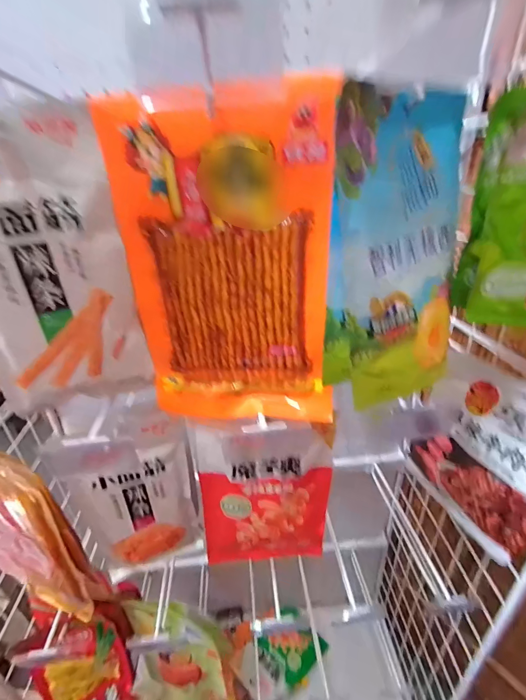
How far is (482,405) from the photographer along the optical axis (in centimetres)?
42.0

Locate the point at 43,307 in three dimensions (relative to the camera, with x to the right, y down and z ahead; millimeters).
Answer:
(-174, -33, 272)

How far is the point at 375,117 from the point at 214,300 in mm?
173

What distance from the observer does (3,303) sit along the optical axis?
264 millimetres

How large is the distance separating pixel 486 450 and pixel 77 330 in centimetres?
47.3

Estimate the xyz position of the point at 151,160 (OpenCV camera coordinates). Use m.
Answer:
(-0.081, -0.138, 0.251)

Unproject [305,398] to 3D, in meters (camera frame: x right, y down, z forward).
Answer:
(0.041, 0.047, 0.330)

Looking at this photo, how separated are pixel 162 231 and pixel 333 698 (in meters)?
1.161

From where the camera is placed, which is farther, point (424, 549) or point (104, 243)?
point (424, 549)

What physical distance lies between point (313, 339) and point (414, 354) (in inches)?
3.30

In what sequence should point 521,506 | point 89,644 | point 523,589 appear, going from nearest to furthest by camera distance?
point 521,506
point 523,589
point 89,644

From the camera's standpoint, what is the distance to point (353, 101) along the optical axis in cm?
19.4

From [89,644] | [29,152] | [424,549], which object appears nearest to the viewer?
[29,152]

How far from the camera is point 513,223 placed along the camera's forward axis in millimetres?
273

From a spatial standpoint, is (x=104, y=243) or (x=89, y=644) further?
(x=89, y=644)

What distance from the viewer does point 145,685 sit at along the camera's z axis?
2.904ft

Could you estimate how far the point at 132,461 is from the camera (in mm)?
378

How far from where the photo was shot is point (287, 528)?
0.429 metres

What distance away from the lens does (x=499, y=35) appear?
1.375 ft

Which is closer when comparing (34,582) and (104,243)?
(104,243)

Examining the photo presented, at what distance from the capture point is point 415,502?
72.7 cm

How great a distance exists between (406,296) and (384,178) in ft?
0.265

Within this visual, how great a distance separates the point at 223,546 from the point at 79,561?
16.8cm
